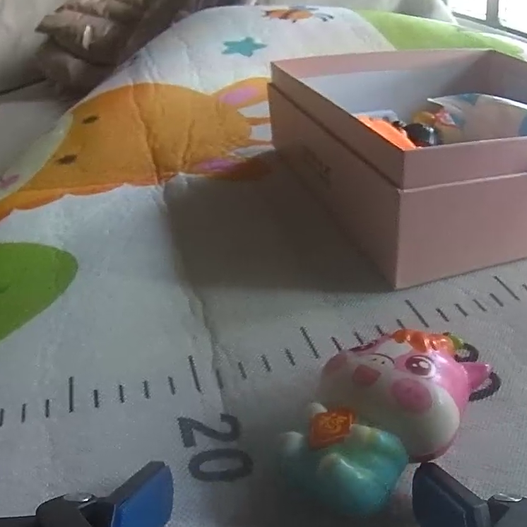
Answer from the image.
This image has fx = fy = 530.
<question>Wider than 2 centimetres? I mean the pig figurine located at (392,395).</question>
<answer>yep</answer>
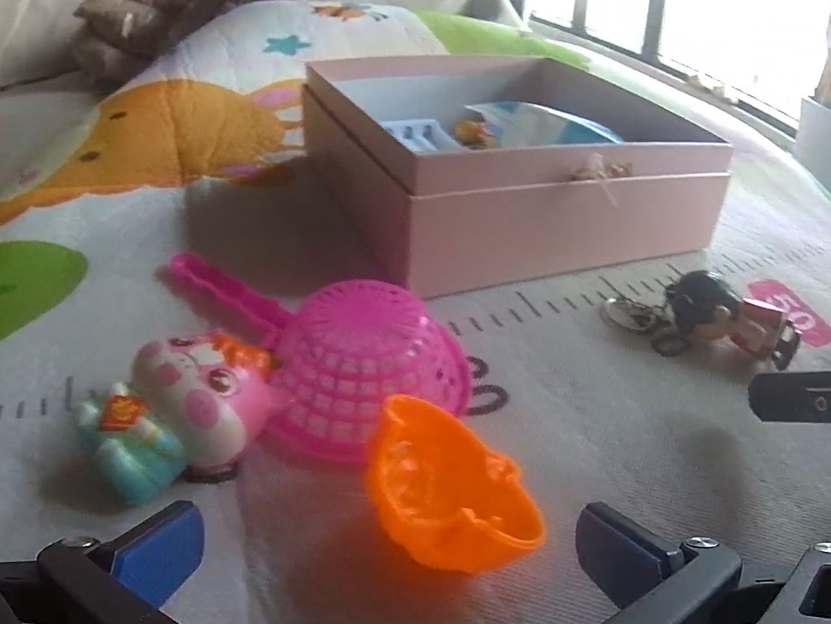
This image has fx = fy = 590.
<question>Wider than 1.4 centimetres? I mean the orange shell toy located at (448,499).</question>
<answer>yep</answer>
